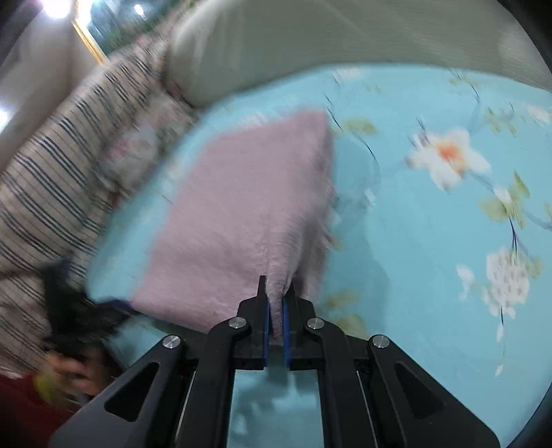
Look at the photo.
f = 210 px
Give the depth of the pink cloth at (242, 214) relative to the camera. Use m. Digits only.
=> 0.214
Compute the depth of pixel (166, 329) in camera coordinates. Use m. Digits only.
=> 0.208
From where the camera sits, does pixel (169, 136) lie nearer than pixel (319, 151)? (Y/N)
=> N
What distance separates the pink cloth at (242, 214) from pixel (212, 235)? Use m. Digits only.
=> 0.039
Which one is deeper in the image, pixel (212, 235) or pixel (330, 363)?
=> pixel (212, 235)
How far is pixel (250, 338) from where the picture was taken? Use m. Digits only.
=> 0.078
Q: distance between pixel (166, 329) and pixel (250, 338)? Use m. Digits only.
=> 0.194
